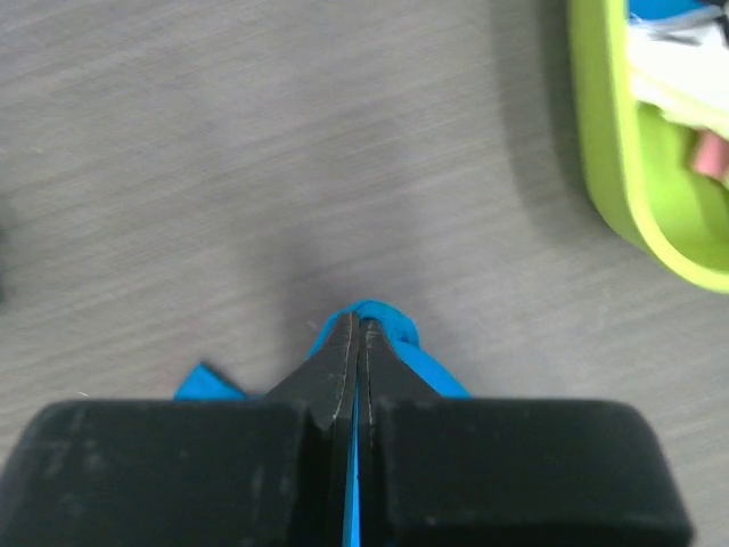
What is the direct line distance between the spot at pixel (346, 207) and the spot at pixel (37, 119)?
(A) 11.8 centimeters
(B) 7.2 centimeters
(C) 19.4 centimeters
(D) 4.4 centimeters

(C) 19.4 centimeters

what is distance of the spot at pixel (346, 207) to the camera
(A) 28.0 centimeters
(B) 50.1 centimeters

(A) 28.0 centimeters

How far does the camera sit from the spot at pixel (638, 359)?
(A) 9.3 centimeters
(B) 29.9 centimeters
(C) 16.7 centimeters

(B) 29.9 centimeters

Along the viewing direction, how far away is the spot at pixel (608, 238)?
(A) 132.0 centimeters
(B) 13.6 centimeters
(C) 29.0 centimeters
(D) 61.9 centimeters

(C) 29.0 centimeters

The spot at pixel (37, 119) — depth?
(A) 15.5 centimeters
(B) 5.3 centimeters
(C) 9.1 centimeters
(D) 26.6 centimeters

(D) 26.6 centimeters

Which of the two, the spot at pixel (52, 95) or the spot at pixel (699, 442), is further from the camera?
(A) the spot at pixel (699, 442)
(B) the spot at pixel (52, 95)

(A) the spot at pixel (699, 442)

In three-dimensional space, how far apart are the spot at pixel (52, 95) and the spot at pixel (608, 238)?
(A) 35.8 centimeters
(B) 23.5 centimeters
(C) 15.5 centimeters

(A) 35.8 centimeters

